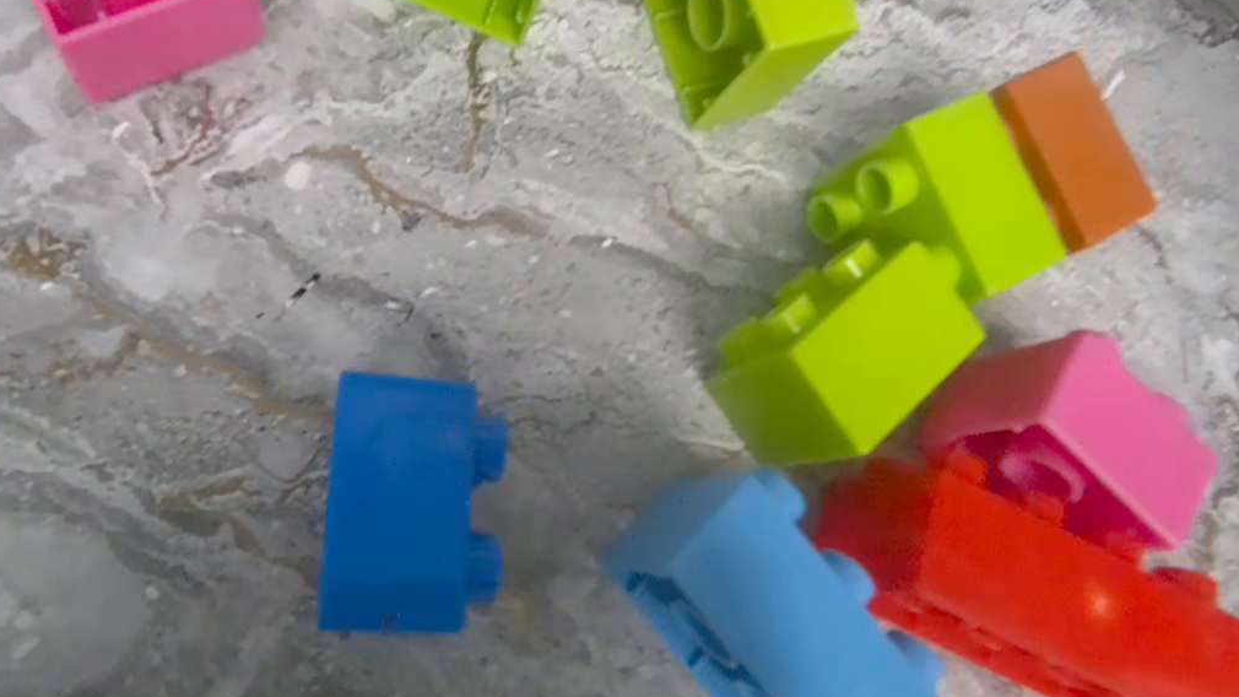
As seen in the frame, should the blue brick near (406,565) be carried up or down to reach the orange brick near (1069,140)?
Up
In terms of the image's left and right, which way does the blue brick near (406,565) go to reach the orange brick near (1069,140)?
Right
